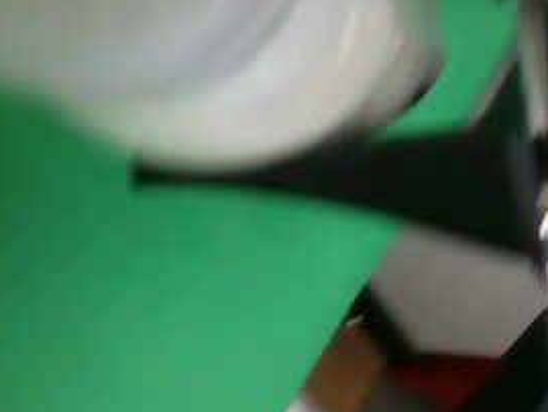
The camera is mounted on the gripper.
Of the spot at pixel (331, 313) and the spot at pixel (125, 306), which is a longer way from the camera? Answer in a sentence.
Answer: Between the spot at pixel (125, 306) and the spot at pixel (331, 313), the one that lies farther from the camera is the spot at pixel (331, 313).
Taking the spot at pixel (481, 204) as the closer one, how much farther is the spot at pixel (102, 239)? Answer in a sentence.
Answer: Relative to the camera, the spot at pixel (102, 239) is deeper than the spot at pixel (481, 204) by 19.6 centimetres.
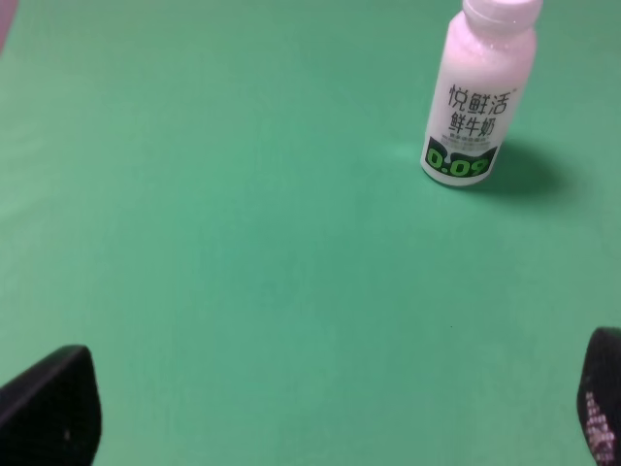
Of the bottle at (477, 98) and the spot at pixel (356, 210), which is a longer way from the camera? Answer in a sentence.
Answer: Between the spot at pixel (356, 210) and the bottle at (477, 98), the one that lies farther from the camera is the spot at pixel (356, 210).
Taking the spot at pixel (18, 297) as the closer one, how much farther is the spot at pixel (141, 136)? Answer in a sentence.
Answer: Relative to the camera, the spot at pixel (141, 136) is deeper than the spot at pixel (18, 297) by 7.0 centimetres.
